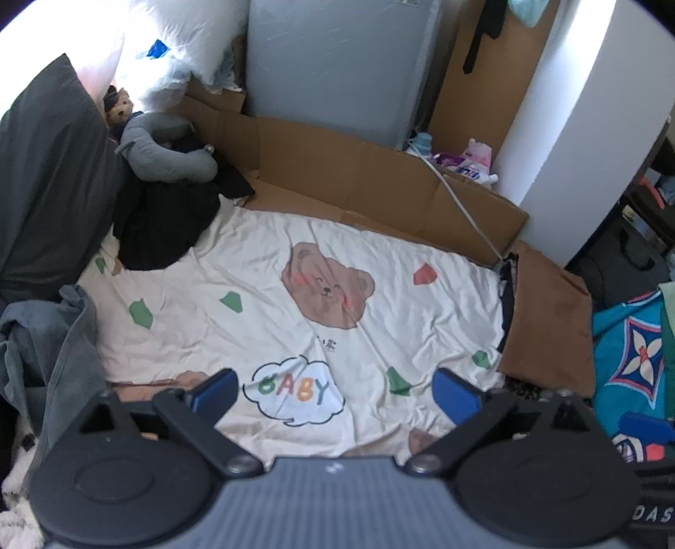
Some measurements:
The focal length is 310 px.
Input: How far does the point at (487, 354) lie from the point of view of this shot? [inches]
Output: 24.5
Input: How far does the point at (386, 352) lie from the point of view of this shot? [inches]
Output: 23.7
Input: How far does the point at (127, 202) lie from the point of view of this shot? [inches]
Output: 23.7
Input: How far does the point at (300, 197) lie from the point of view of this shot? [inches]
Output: 33.8
